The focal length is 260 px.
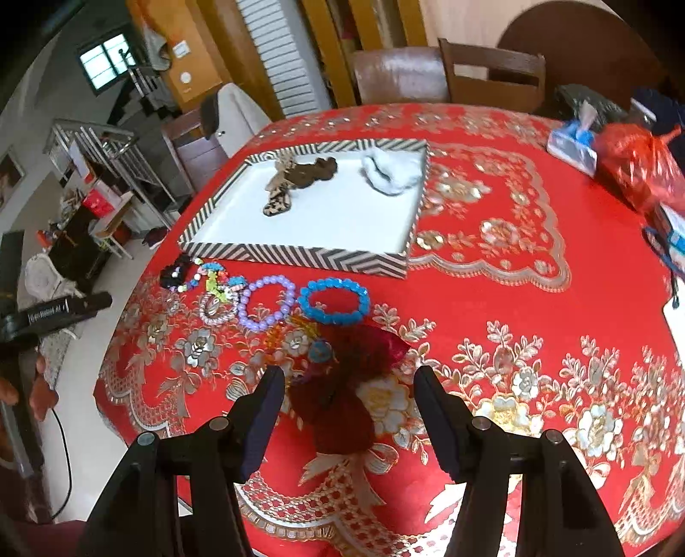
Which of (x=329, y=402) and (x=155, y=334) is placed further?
(x=155, y=334)

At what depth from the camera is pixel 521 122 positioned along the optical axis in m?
0.386

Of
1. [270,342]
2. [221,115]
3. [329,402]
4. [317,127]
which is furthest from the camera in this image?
[221,115]

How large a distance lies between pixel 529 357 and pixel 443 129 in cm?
43.6

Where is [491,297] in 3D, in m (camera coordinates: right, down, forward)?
(0.135, -0.007, 0.219)

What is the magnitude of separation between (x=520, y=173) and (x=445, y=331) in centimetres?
29.4

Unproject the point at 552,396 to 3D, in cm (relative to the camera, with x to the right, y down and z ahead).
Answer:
(17.1, 7.6, 15.9)

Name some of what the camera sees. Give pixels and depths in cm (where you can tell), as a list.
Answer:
- dark red scrunchie (343, 403): 20.3 cm
- tissue pack (574, 146)
- table (492, 128): 38.0 cm
- striped-rim tray (296, 253): 26.1 cm
- red plastic bag (642, 172)

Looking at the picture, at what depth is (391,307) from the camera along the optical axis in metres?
0.239

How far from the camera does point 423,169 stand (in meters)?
0.286

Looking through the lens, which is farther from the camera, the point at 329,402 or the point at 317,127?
the point at 317,127

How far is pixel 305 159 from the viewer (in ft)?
1.319

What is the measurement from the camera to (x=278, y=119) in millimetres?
1016

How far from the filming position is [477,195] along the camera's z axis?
11.39 inches

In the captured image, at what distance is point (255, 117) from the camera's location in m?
0.777

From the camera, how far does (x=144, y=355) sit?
285mm

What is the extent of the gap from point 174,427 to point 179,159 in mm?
1155

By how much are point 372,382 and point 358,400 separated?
0.060 ft
